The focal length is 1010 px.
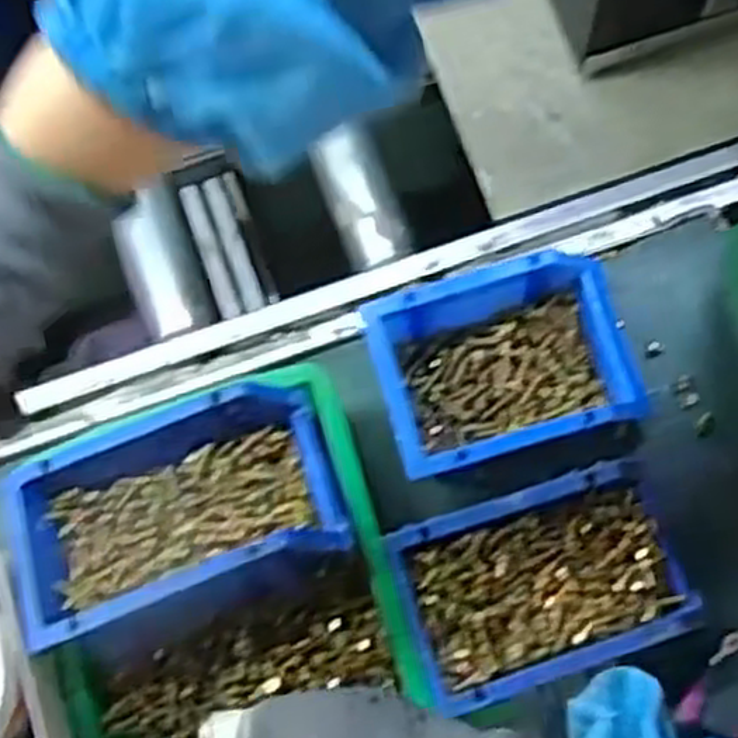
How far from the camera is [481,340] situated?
2.035 feet

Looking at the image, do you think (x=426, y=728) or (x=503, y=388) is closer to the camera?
(x=426, y=728)

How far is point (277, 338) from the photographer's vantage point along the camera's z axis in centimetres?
67.8

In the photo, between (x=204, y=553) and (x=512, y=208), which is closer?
(x=204, y=553)

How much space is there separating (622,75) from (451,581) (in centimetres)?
37.4

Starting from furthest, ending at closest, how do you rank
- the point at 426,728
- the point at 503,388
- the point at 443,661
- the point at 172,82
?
1. the point at 503,388
2. the point at 443,661
3. the point at 426,728
4. the point at 172,82

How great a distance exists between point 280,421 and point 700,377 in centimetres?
26.6

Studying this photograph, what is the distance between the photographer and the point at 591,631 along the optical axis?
21.37 inches

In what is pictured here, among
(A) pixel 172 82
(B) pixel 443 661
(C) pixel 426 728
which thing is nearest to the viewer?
(A) pixel 172 82

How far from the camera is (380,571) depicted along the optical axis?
54.0 centimetres

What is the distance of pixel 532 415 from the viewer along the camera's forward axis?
61.2cm

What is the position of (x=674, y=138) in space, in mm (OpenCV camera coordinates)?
(211, -159, 687)

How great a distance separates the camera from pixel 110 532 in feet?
1.854

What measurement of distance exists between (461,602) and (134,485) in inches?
7.54

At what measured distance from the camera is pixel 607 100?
2.280 ft

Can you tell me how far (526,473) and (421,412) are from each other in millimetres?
74

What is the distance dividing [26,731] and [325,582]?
0.549 feet

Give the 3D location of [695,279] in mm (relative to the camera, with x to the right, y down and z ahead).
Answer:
(212, -58, 643)

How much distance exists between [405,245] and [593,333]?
15.6cm

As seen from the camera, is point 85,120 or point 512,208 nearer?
point 85,120

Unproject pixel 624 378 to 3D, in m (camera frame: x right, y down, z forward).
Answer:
(0.157, 0.006, 0.609)

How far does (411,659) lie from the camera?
53.3 centimetres

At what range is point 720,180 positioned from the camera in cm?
68.1
